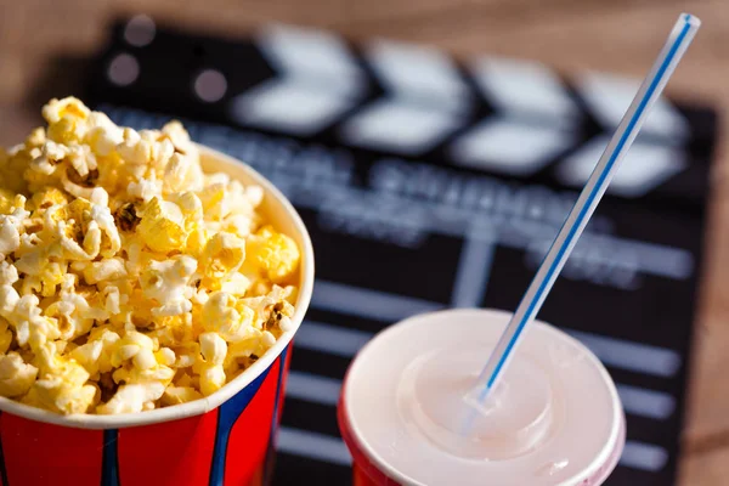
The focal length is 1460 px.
Q1. Estimate the distance from the camera to the straw at <586, 203>.
(a) 1942 millimeters (b) 904 millimeters (c) 4175 millimeters (d) 420 millimeters
A1. d

Q2. Estimate the distance from the camera to the surface at <184, 248>.
(a) 687 millimeters (b) 420 millimeters (c) 1843 millimeters (d) 1126 millimeters
A2. b

Q3. Estimate the distance from the camera to the surface at <316, 369>.
(a) 1098 millimeters (b) 531 millimeters
A3. b

Q4. Estimate the distance from the camera to the surface at <718, 208>.
(a) 177 millimeters (b) 96 millimeters (c) 326 millimeters (d) 600 millimeters
A4. d

Q5. Estimate the distance from the camera to the surface at <126, 174>.
(a) 274 millimeters (b) 433 millimeters
A5. b

Q6. If you stretched a string from the surface at <184, 248> straight to the surface at <718, 208>, how long would it be?
(a) 268 millimeters (b) 172 millimeters
A6. a

